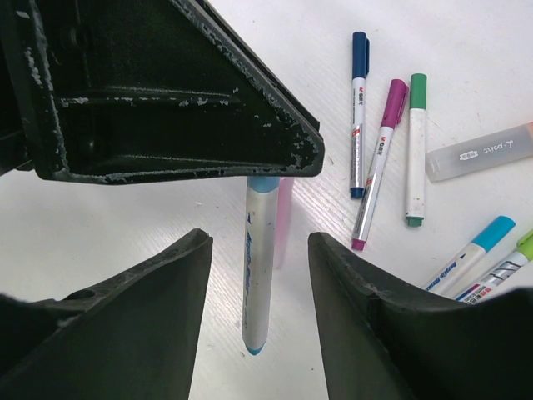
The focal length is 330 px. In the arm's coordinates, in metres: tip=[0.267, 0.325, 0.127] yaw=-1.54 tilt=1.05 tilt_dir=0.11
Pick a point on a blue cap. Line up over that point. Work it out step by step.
Blue cap: pixel (498, 228)
Where the gripper would land: (258, 238)
Offset right in the picture ≈ 0.159 m
Offset up in the picture ≈ 0.013 m
Picture right, in the arm's axes = (cos(yaw), sin(yaw)) = (cos(-1.54), sin(-1.54)) = (0.031, -1.000)
Picture up, in the arm's axes = (-sin(yaw), cos(yaw)) = (1.000, 0.031)
Move = offset right * picture right + offset up * picture up = 0.159 * (0.031, -1.000) + 0.013 * (1.000, 0.031) = (0.018, -0.159) m
Target = tip + move = (0.267, 0.325) + (0.018, -0.159) = (0.285, 0.166) m
Distance to move = sqrt(0.018^2 + (-0.159)^2) = 0.160 m
Already lined up (within 0.02 m)? 0.160 >= 0.02, so no
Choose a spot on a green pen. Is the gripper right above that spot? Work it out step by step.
Green pen: pixel (522, 254)
Where the gripper would land: (258, 238)
Offset right in the picture ≈ 0.174 m
Offset up in the picture ≈ -0.005 m
Picture right, in the arm's axes = (cos(yaw), sin(yaw)) = (cos(-1.54), sin(-1.54)) = (0.031, -1.000)
Picture up, in the arm's axes = (-sin(yaw), cos(yaw)) = (1.000, 0.031)
Move = offset right * picture right + offset up * picture up = 0.174 * (0.031, -1.000) + (-0.005) * (1.000, 0.031) = (0.000, -0.174) m
Target = tip + move = (0.267, 0.325) + (0.000, -0.174) = (0.267, 0.151) m
Distance to move = sqrt(0.000^2 + (-0.174)^2) = 0.174 m
Lined up (within 0.02 m)? 0.174 >= 0.02, so no
